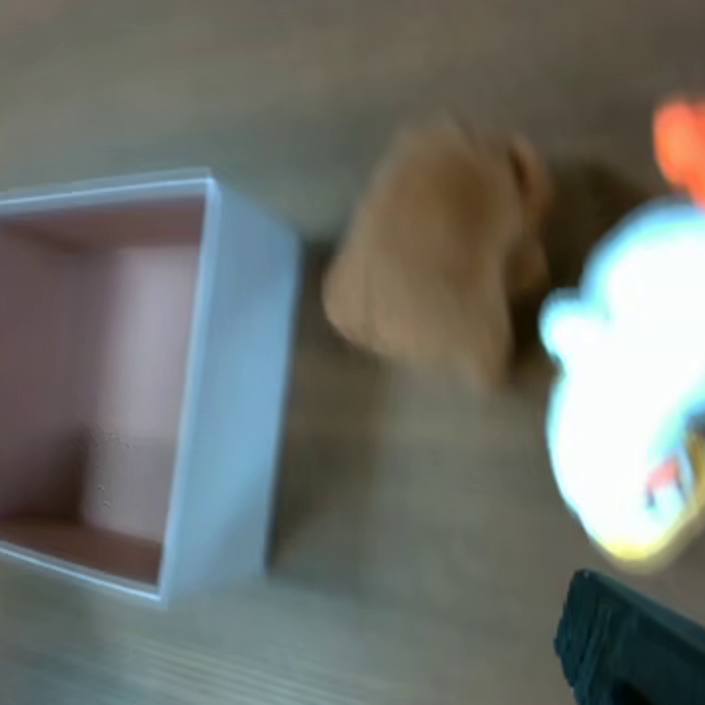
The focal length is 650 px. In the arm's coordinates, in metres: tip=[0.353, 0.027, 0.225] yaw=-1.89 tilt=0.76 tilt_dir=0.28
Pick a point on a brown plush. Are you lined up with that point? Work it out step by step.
Brown plush: pixel (438, 262)
Where the gripper would land, going straight down: (498, 512)
Error right in the picture ≈ -0.007 m
Error up in the picture ≈ 0.100 m
Picture right, in the arm's axes = (cos(yaw), sin(yaw)) = (cos(-1.89), sin(-1.89)) = (-0.314, -0.949)
Picture up, in the arm's axes = (-sin(yaw), cos(yaw)) = (0.949, -0.314)
Move = error right · picture right + error up · picture up = -0.007 · (-0.314, -0.949) + 0.100 · (0.949, -0.314) = (0.097, -0.025) m
Goal = tip + move = (0.353, 0.027) + (0.097, -0.025) = (0.450, 0.002) m
Length of the move = √(0.097² + (-0.025)²) = 0.100 m
Lined up (within 0.02 m)? 0.100 ≥ 0.02, so no
